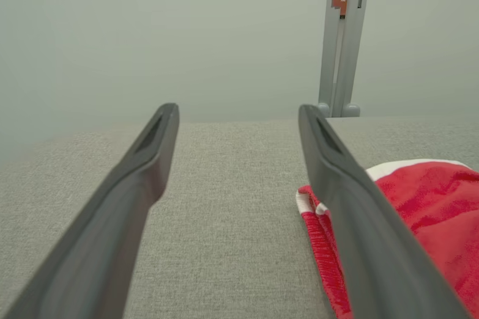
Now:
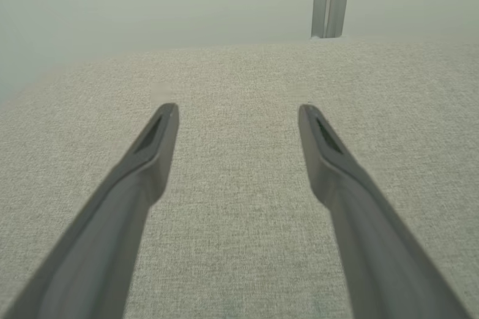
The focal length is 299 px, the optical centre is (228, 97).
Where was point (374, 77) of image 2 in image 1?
hidden
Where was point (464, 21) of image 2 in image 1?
out of view
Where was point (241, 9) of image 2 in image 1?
[245, 73]
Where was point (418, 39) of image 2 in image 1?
[442, 128]
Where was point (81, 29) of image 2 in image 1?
[78, 87]
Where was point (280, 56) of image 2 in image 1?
[290, 147]
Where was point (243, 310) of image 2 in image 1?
out of view
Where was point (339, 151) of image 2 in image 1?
on the gripper
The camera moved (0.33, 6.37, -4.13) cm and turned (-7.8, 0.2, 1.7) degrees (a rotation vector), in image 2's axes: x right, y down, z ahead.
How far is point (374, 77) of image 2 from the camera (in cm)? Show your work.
Same point in image 1: hidden, so can't triangulate
Depth ≈ 33.5 cm
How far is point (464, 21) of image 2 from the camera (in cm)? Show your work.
Same point in image 1: out of view, so can't triangulate
Depth ≈ 72.0 cm
